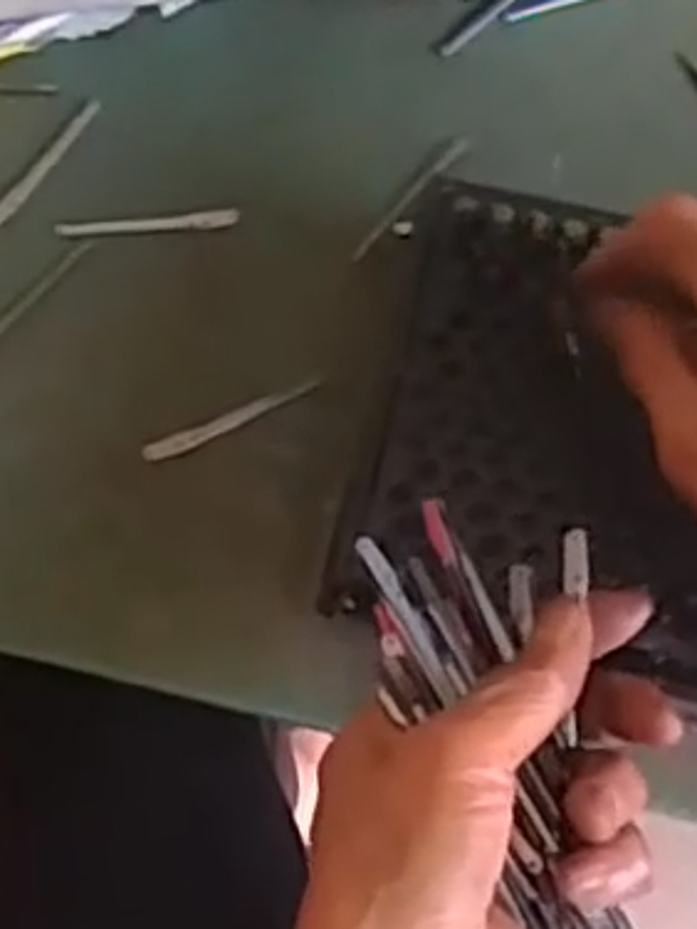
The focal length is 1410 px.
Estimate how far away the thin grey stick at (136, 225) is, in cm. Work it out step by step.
Edges: (56, 235), (240, 217)
True size ≈ 6.9 cm
Apparent size = √((240 - 56)² + (235 - 217)²) = 185 px
Depth = focal length · true size / apparent size = 1410 · 6.9 / 185 = 52.6 cm
